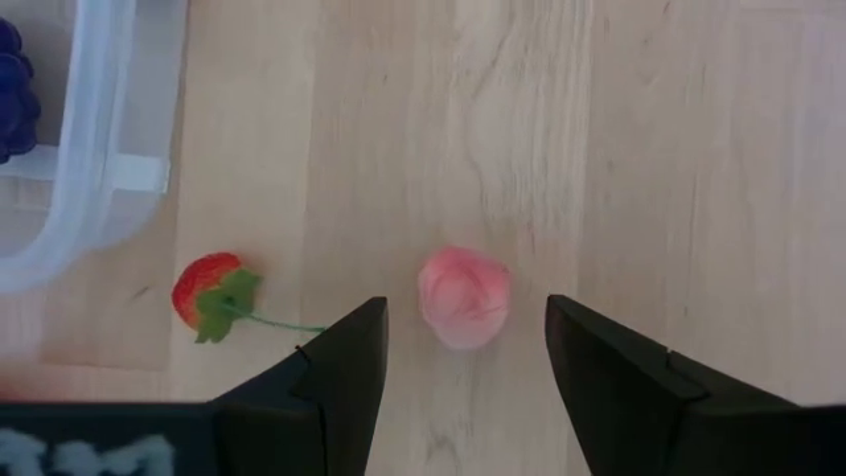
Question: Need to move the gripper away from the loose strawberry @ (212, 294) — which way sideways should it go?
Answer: right

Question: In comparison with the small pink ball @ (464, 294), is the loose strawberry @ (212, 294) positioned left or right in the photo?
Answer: left

